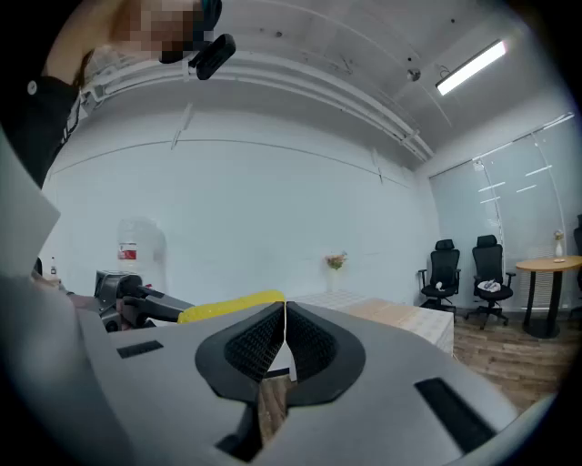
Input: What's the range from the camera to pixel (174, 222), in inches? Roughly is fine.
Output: It's about 34 in away.
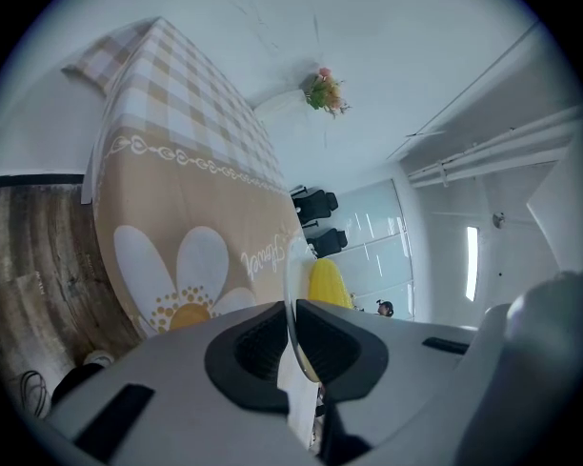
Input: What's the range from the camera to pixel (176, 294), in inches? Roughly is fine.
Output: It's about 3 in away.
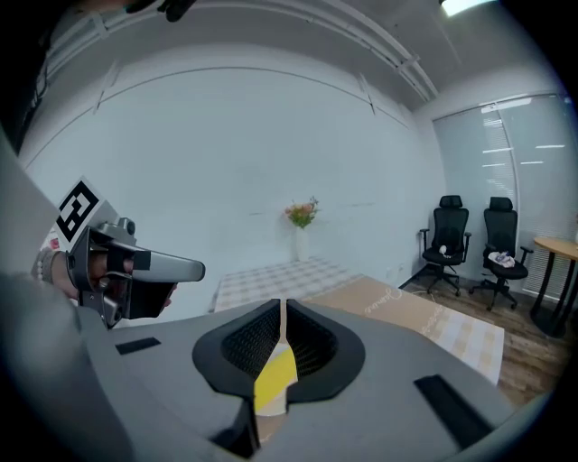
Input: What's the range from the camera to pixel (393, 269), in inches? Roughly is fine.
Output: It's about 50 in away.
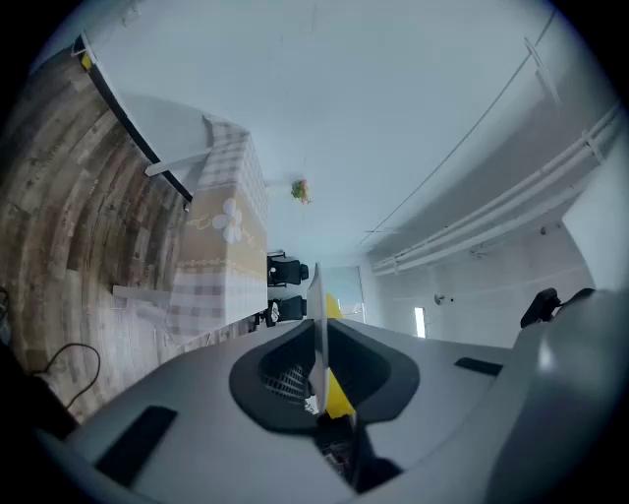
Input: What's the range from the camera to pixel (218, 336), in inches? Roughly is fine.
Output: It's about 54 in away.
